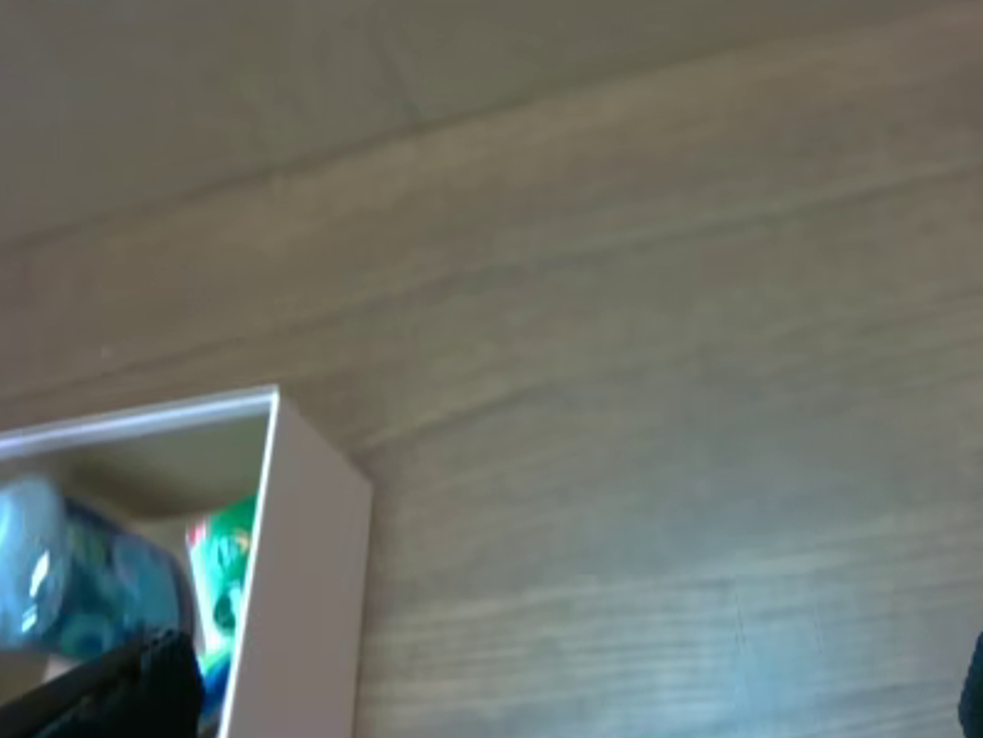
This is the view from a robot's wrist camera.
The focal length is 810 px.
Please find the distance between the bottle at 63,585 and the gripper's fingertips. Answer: Distance is 0.336 m.
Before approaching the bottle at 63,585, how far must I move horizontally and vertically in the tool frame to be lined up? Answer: It's 0.221 m left and 0.152 m down in the gripper's frame.
